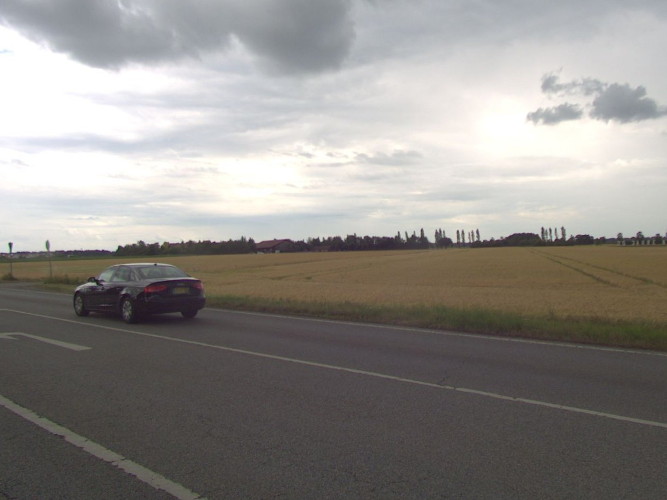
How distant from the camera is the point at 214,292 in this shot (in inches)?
450

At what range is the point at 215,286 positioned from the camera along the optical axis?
11461 millimetres

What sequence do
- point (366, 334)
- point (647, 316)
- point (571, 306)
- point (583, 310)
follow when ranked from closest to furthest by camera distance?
point (366, 334), point (647, 316), point (583, 310), point (571, 306)

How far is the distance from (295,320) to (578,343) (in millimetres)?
6820

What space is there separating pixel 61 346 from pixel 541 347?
8.40m

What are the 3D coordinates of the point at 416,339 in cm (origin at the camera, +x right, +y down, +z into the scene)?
(155, 162, 976)

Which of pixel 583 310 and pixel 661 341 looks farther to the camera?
pixel 583 310

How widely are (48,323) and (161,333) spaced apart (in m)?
4.32

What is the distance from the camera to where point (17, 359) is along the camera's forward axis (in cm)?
820

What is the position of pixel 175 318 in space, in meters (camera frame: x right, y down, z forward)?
(-3.32, 1.41, 11.16)

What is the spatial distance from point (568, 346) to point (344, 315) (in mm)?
5802

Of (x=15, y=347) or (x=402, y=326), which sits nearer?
(x=15, y=347)

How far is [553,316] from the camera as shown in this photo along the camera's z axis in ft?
42.9

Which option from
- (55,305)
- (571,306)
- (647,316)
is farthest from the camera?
(55,305)

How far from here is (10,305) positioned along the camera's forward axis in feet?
64.8

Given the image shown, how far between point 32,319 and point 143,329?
460 cm

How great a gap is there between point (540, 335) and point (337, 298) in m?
11.2

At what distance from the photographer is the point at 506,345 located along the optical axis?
29.5 ft

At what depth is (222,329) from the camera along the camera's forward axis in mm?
11767

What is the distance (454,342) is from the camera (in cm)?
944

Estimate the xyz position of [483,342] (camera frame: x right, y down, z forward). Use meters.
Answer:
(2.68, 1.59, 9.27)

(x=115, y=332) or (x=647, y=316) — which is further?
(x=647, y=316)

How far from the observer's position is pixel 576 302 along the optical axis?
15.5 meters
